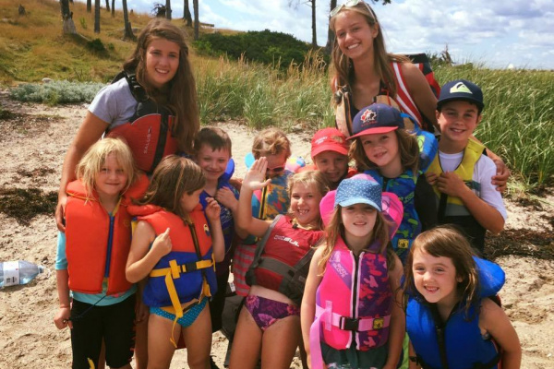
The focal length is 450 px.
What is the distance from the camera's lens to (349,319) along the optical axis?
2.57m

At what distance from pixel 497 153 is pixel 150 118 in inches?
251

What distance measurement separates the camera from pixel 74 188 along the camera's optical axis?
2.94 m

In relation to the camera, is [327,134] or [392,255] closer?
[392,255]

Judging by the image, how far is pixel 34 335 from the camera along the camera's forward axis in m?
4.12

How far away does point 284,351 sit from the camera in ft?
9.71

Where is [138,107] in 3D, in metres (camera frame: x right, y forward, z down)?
(-0.96, 3.13, -0.54)

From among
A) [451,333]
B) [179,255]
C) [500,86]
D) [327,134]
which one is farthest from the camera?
[500,86]

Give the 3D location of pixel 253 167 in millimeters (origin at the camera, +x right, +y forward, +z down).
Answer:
(-168, 3213, -122)

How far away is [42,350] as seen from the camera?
3928mm

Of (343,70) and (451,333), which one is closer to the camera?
(451,333)

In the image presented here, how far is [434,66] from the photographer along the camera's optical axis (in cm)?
1141

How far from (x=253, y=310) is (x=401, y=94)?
1916 mm

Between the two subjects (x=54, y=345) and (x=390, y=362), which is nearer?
(x=390, y=362)

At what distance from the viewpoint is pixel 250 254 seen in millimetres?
3467

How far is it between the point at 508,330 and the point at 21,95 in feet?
45.3

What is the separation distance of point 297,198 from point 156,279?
3.53 feet

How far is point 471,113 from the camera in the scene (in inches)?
121

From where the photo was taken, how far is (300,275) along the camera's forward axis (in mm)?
3057

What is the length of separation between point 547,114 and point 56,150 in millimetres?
9295

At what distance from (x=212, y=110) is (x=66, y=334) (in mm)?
6935

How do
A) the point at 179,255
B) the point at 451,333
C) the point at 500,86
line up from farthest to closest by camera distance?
1. the point at 500,86
2. the point at 179,255
3. the point at 451,333

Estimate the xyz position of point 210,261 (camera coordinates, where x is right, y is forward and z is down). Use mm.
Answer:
(-450, 3020, 518)
